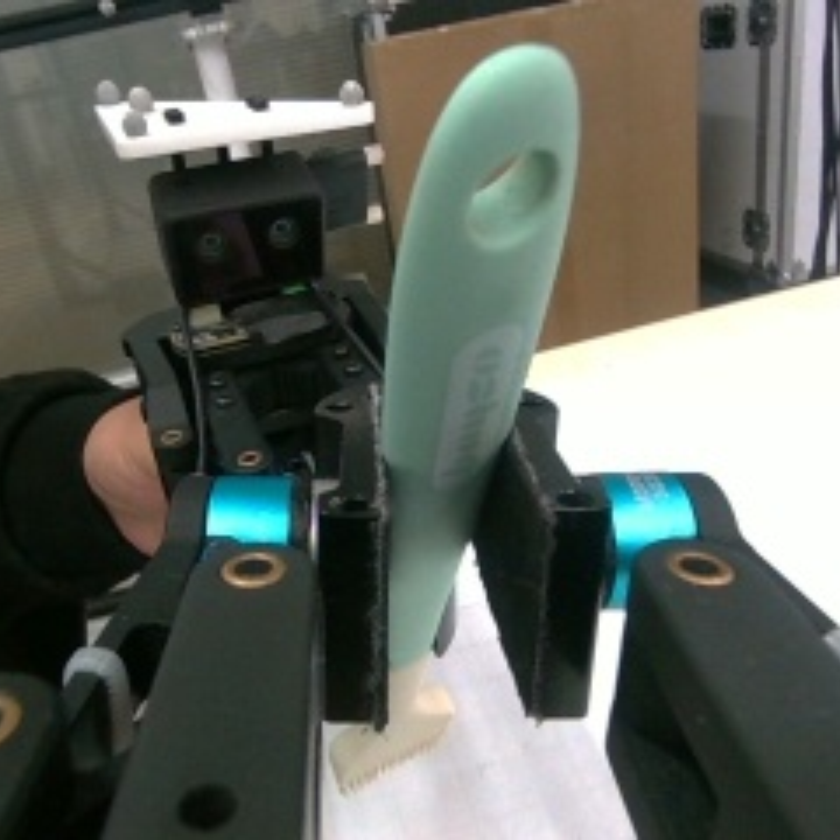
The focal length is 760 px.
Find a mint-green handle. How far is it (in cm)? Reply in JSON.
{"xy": [523, 103], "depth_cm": 7.0}
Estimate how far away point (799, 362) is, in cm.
49.2
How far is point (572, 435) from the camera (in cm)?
46.6
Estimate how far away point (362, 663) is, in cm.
8.8
